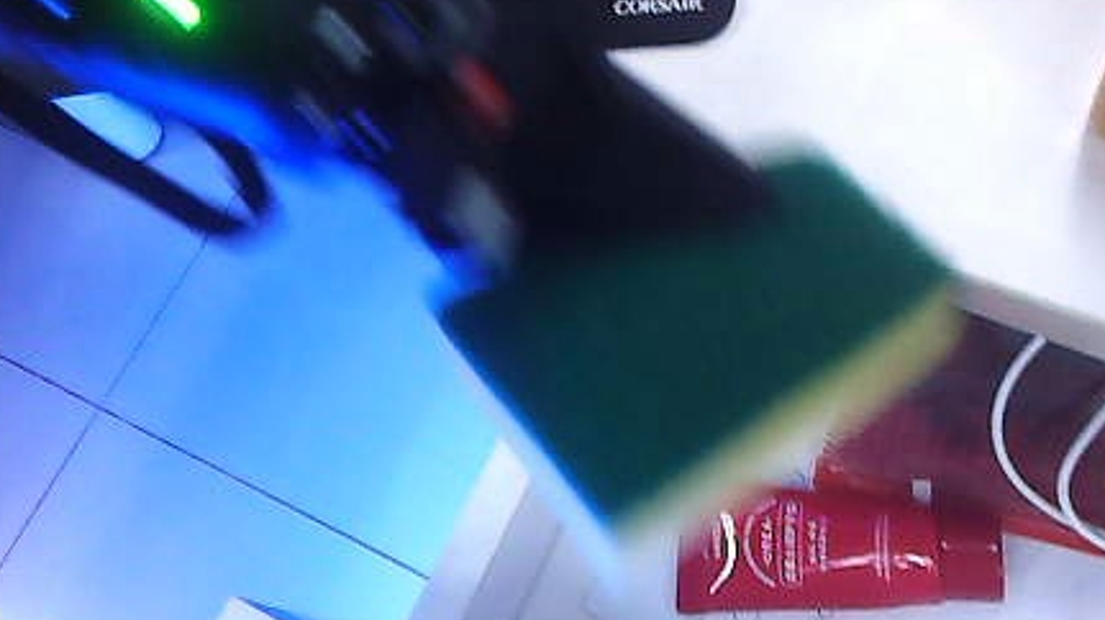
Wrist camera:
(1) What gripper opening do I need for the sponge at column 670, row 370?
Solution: approximately 5.7 cm
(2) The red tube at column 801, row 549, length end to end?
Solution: approximately 11.9 cm
